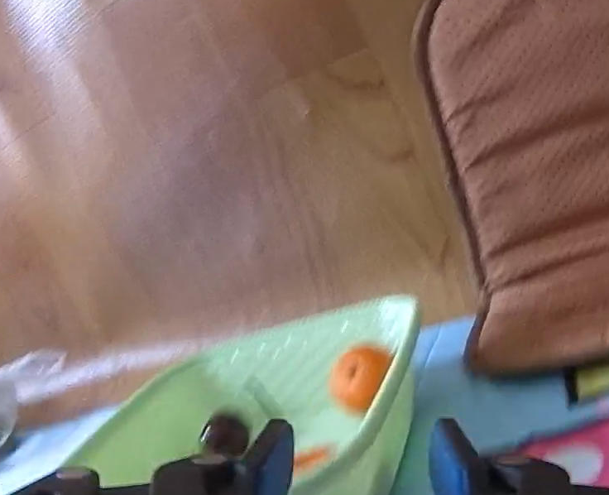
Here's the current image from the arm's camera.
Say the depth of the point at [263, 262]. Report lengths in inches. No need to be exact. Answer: 20 inches
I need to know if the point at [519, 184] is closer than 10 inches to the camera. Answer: no
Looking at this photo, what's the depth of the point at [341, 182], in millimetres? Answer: 461 millimetres
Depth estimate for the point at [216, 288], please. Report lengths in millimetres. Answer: 522 millimetres
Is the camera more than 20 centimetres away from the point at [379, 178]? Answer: yes
